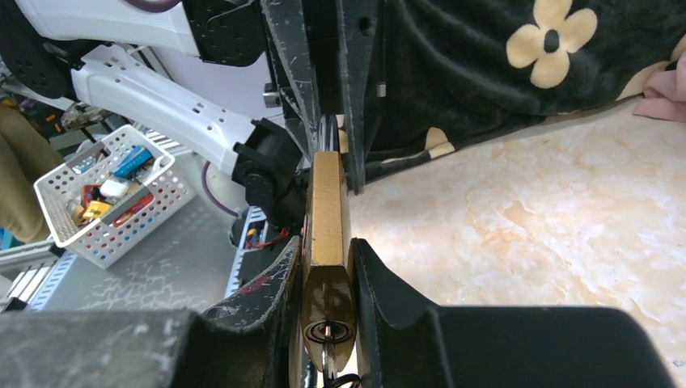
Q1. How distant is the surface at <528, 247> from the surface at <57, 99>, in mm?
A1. That's roughly 542 mm.

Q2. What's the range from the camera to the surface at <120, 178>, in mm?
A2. That's 716 mm.

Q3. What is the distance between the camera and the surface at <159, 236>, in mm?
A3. 586 mm, roughly.

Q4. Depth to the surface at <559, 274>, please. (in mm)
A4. I'd estimate 350 mm.

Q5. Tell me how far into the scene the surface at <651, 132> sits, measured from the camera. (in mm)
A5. It's about 430 mm away.

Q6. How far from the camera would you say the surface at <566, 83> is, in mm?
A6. It's 430 mm away.

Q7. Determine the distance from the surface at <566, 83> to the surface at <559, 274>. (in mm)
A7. Estimated: 240 mm.

